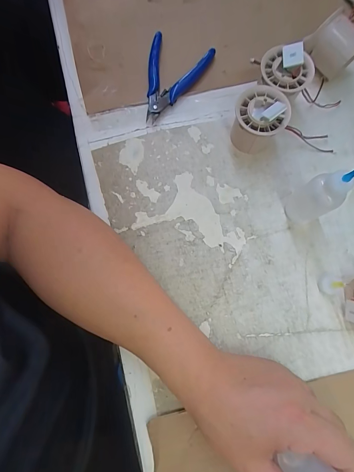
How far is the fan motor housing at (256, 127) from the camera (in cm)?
30.6
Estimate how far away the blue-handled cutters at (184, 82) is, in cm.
33.9
